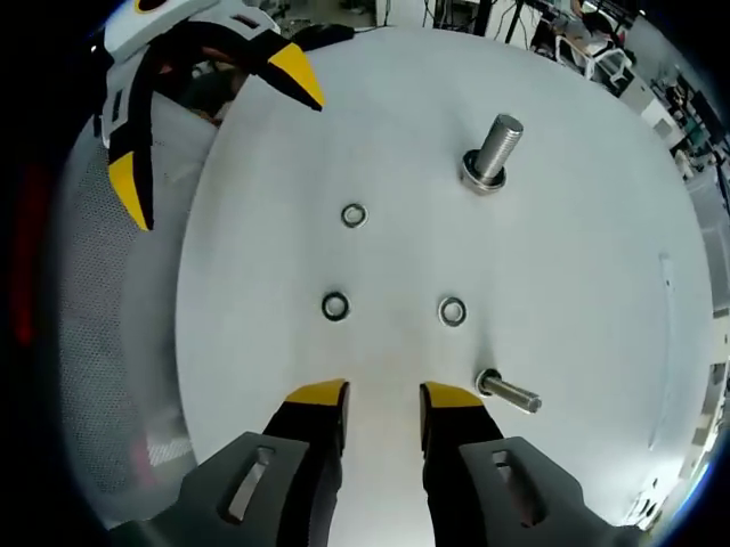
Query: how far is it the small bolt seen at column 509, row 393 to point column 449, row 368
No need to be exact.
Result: 5 centimeters
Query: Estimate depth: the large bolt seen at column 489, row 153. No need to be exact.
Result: It's 13 centimeters away.
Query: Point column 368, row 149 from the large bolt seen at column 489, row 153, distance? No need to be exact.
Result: Best guess: 9 centimeters.
